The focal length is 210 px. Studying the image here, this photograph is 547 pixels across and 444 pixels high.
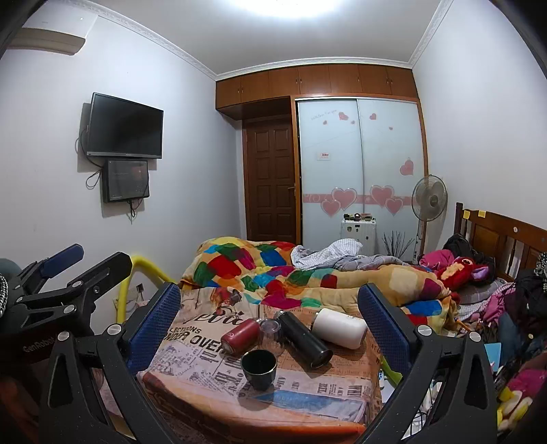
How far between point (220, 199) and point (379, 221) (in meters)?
1.950

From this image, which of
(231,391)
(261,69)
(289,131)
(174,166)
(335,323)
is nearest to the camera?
(231,391)

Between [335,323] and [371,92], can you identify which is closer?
[335,323]

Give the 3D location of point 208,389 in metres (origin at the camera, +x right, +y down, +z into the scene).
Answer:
(-0.130, 0.364, 0.352)

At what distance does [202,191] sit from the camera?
2.292m

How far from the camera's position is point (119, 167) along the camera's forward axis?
3.733ft

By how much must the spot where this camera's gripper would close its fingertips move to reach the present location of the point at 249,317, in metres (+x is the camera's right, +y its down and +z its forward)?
(-0.067, 0.315, 0.628)

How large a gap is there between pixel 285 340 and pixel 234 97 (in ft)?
8.800

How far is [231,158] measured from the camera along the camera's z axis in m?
2.932

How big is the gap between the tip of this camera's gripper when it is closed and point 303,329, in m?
0.419

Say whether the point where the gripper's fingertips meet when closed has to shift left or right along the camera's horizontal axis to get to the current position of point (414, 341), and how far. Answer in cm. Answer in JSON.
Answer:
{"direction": "right", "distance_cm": 6.4}

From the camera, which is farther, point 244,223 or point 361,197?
point 244,223

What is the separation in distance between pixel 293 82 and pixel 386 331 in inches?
103.92

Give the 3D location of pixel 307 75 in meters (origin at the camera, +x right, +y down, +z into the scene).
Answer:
(0.475, -1.753, 1.985)

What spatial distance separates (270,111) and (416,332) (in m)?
3.048

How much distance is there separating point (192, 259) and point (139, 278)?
2.422ft

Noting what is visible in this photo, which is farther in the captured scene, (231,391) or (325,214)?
(325,214)

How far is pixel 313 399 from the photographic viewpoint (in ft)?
1.040

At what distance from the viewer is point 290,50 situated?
1713 millimetres

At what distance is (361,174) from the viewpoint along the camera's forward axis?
2.082m

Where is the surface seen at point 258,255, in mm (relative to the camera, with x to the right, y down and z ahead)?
(-50, 177, 1271)

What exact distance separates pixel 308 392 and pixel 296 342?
0.136 metres

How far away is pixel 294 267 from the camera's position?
114.6 cm

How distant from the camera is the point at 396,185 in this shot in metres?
1.965

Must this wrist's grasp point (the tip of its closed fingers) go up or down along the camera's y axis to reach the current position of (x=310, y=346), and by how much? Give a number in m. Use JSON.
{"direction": "down", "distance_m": 0.237}

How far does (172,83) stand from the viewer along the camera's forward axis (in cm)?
156.5

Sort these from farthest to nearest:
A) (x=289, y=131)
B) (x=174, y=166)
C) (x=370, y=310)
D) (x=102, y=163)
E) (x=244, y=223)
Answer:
(x=244, y=223), (x=289, y=131), (x=174, y=166), (x=102, y=163), (x=370, y=310)
